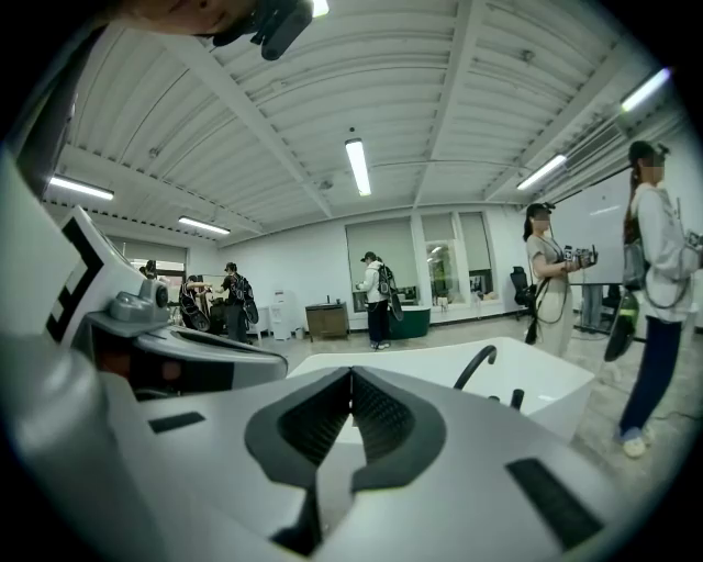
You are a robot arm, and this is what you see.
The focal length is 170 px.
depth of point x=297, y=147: 6 ft
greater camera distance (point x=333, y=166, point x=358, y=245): point x=358, y=245
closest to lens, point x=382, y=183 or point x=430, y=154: point x=430, y=154
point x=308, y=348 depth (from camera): 9 ft
